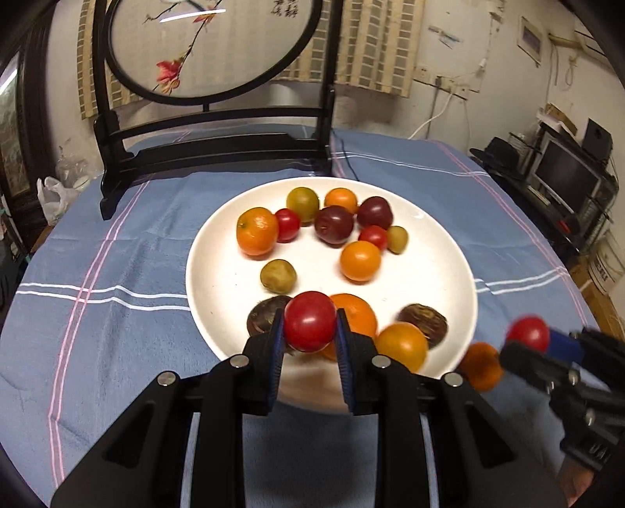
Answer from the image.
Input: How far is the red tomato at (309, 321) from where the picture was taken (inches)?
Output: Estimated at 4.2 inches.
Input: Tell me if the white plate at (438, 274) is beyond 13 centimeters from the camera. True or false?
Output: True.
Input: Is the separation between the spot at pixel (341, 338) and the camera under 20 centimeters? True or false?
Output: True.
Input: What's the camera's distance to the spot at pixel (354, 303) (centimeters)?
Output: Around 15.1 centimeters.
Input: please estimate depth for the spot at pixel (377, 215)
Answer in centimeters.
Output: It's about 23.7 centimeters away.
